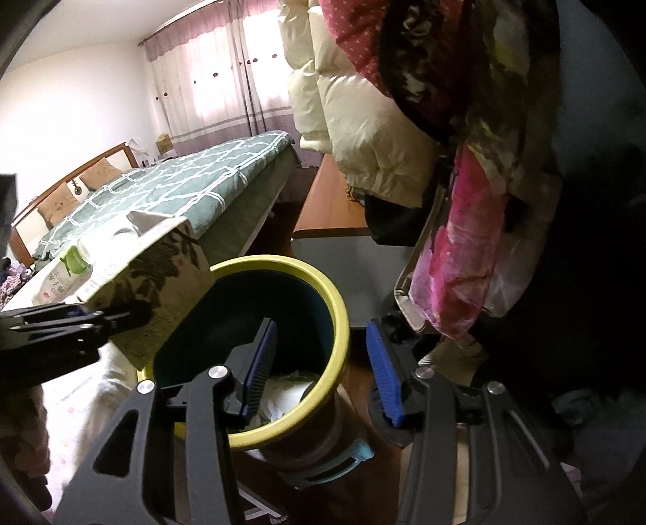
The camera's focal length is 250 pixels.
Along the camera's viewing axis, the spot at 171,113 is 246.3 centimeters out.
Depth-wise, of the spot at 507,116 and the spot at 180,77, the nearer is the spot at 507,116.
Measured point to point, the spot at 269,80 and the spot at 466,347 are 301.9 centimeters apart.
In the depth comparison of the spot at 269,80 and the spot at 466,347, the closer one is the spot at 466,347.
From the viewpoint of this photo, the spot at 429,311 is 20.1 centimeters away.
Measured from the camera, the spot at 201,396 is 6.1 centimeters away.
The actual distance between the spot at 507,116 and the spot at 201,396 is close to 17.4 centimeters.
